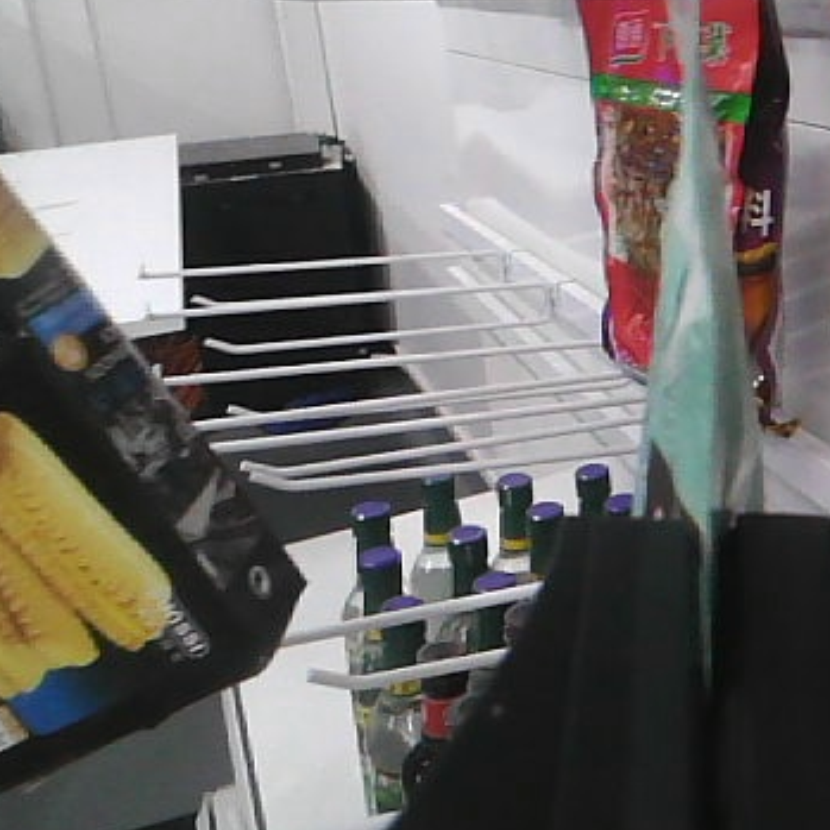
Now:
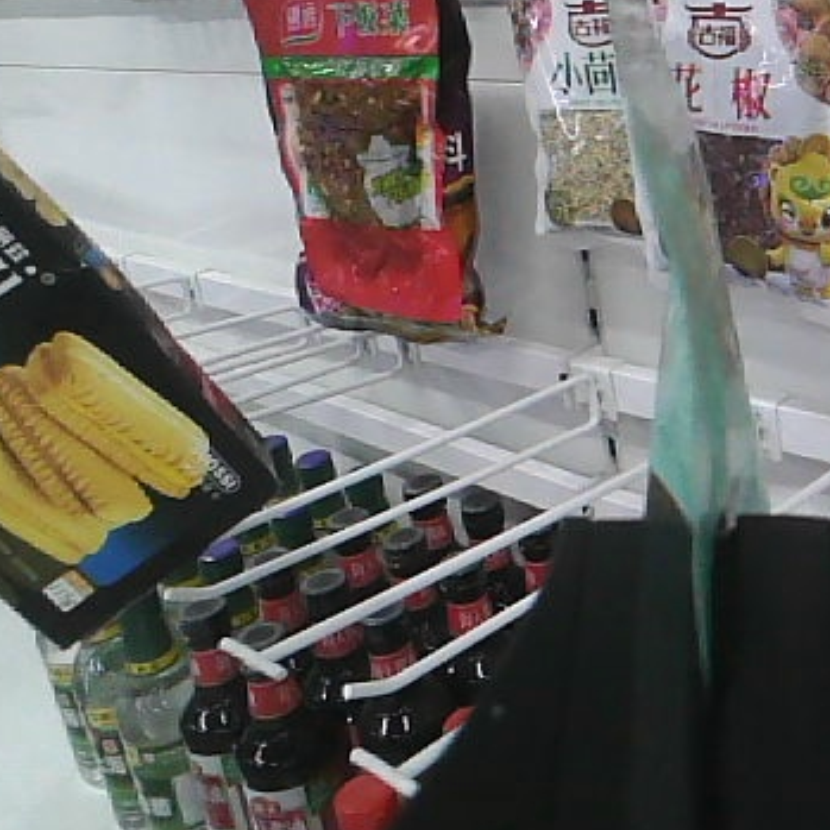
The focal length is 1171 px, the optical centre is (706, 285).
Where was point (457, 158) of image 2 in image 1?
[762, 220]
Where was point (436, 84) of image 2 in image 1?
[744, 130]
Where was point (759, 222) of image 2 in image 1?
out of view
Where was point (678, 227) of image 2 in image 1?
moved
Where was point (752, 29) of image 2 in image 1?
out of view
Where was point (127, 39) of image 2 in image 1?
[540, 38]
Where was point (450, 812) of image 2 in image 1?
on the gripper
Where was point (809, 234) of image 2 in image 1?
out of view
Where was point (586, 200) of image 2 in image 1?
out of view
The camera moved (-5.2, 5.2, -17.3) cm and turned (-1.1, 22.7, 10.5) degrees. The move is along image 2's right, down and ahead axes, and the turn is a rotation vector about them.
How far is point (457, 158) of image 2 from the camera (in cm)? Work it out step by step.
Same point in image 1: (762, 220)
Lens distortion: small
With the camera's turn undone = (762, 220) rotated by (1.1, -22.7, -10.5) degrees = (267, 227)
Disparity in x = 267 − 457 = -190 px
Pixels from centre = 267 − 706 = -439 px
Depth = (focal length × move right − pixels from centre × move ahead) / disparity = (1171 × (-5.2) − (-439) × (-17.3)) / (-190) = (-6089.2 − 7594.7) / (-190) = -13683.9 / (-190) = 72.0 cm
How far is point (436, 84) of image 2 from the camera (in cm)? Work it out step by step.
Same point in image 1: (744, 130)
Lens distortion: small
With the camera's turn undone = (744, 130) rotated by (1.1, -22.7, -10.5) degrees = (228, 135)
Disparity in x = 228 − 436 = -208 px
Pixels from centre = 228 − 706 = -478 px
Depth = (focal length × move right − pixels from centre × move ahead) / disparity = (1171 × (-5.2) − (-478) × (-17.3)) / (-208) = (-6089.2 − 8269.4) / (-208) = -14358.6 / (-208) = 69.0 cm
